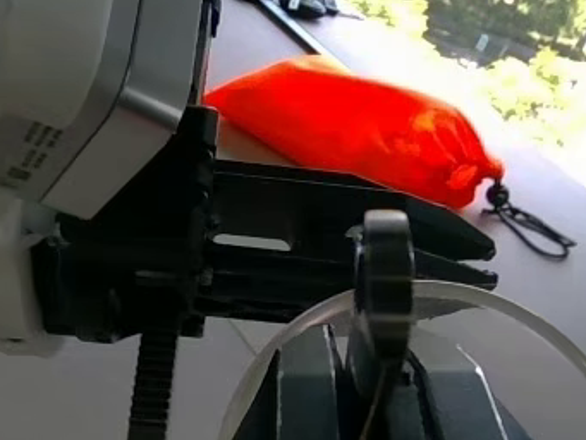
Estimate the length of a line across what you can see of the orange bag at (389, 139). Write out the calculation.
Actual size ≈ 20.2 cm
Endpoints: (231, 81), (498, 179)
Size in pixels = √((498 − 231)² + (179 − 81)²) = 284 px
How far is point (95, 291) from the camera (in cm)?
15.3
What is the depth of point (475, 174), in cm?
48.2
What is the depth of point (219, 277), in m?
0.17
